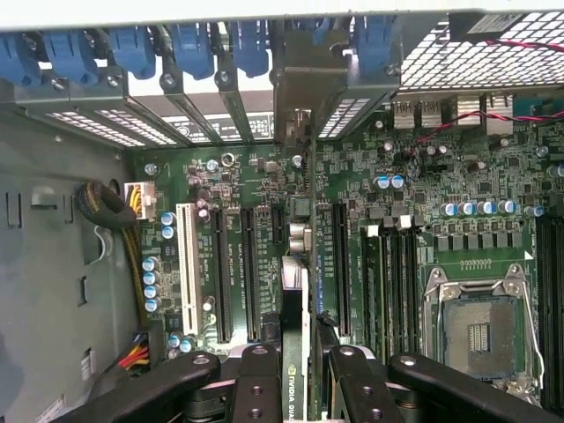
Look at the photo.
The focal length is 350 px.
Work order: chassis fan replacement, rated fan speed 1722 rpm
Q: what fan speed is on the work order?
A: The rated fan speed is 1722 rpm.
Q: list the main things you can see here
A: Gripper, circuit board, expansion slots, blue latches, CPU socket, cables, metal case
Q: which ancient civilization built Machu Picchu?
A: Machu Picchu was built by the Inca.
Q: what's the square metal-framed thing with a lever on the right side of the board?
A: It's a processor socket.
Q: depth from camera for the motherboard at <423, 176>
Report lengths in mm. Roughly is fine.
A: about 239 mm
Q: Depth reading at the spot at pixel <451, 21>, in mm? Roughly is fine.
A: about 109 mm
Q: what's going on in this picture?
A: A black gripper is holding a card upright over the motherboard inside an open computer case.
